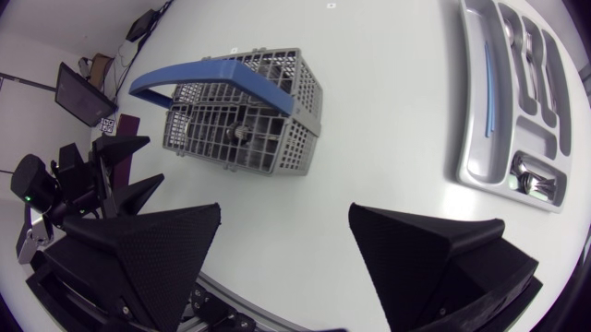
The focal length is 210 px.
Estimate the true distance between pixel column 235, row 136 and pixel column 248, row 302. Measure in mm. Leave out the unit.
324
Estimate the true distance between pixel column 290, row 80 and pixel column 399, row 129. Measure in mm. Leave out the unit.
172
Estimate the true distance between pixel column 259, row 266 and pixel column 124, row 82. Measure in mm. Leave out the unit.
995
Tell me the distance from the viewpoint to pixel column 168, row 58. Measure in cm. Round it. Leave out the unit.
55
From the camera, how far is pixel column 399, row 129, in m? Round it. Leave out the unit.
0.27
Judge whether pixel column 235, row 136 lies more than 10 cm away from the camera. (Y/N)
Y
